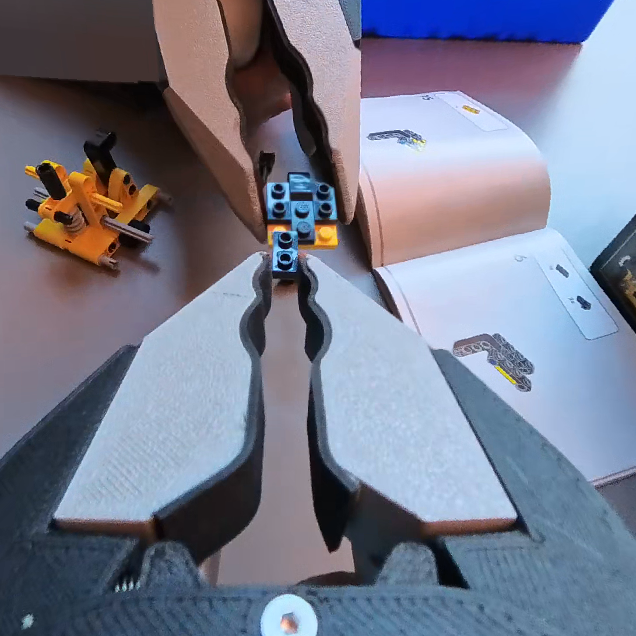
the surface at [264, 373] depth:
8.1 in.
the surface at [559, 547] depth value:
2.5 in.
distance camera to the surface at [80, 487]:
2.6 in.
